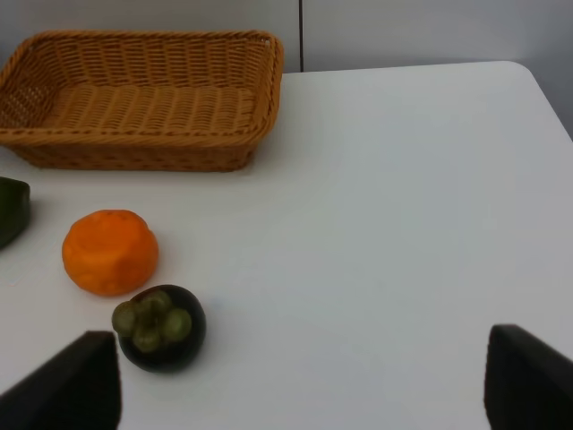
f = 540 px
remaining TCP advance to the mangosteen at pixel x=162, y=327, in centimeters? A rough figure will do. 22 cm
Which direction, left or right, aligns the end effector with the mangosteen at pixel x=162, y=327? Left
